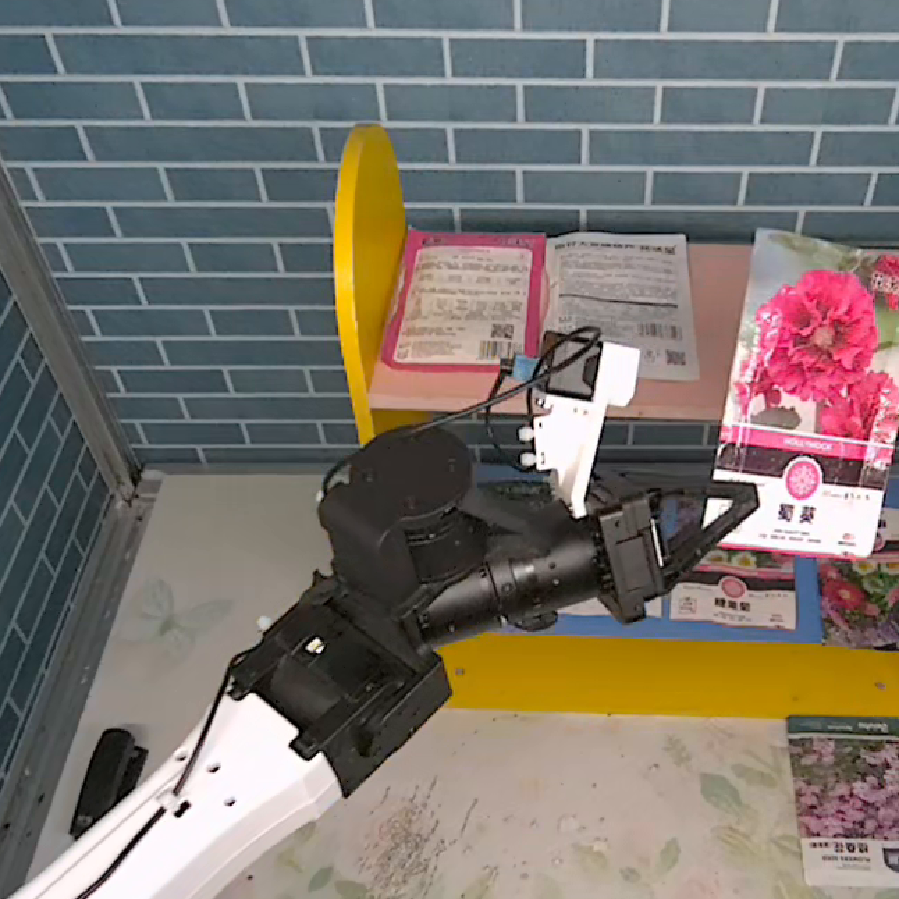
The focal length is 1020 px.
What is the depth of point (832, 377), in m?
0.576
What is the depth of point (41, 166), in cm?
96.9
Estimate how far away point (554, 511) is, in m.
0.537
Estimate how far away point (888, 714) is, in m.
1.016
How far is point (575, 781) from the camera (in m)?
0.979
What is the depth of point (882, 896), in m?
0.907
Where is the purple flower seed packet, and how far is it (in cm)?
(857, 823), 94.1 cm
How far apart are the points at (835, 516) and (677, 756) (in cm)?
45.4
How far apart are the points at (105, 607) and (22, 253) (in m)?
0.372
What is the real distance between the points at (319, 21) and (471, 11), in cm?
13.0
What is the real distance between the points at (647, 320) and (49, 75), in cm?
59.4
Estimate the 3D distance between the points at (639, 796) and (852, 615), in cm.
26.2
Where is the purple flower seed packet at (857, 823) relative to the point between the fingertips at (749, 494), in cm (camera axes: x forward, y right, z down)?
36.7, 16.2, 27.8
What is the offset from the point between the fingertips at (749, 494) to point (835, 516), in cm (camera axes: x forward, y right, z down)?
2.1, 5.4, 1.2
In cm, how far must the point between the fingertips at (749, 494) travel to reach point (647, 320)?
24.0
